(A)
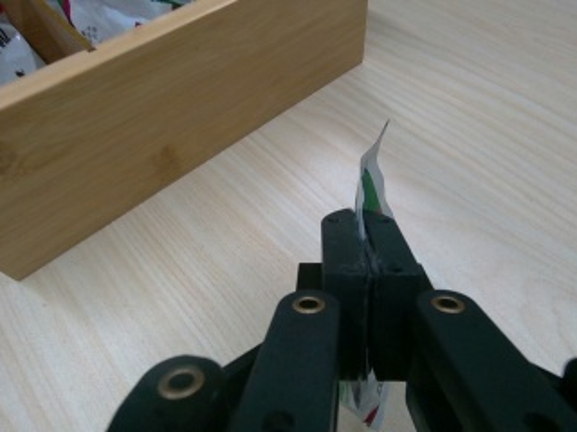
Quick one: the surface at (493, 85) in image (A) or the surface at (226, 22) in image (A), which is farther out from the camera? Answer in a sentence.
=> The surface at (493, 85) in image (A) is the farther one.
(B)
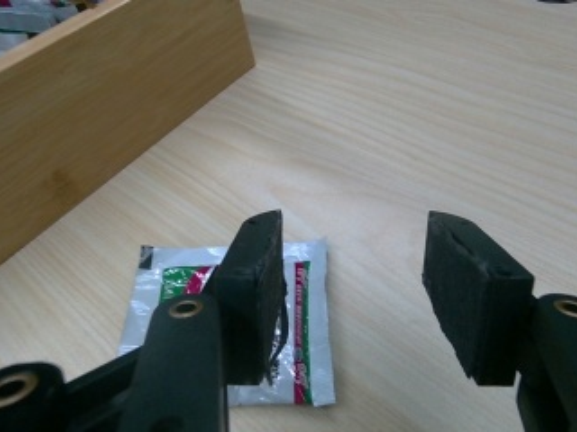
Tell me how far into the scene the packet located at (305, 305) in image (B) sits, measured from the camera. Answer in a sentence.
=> I'd say 16 cm.
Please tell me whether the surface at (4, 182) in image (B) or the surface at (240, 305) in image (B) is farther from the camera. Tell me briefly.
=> Looks like the surface at (4, 182) in image (B).
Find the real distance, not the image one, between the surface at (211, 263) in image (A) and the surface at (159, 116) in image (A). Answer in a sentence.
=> I'd say 7 cm.
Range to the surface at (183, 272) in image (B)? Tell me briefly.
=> Roughly 18 cm.
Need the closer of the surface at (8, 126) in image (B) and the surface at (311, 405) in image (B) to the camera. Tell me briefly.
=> the surface at (311, 405) in image (B)
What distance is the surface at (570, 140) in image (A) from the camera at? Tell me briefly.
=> Somewhere near 21 cm.
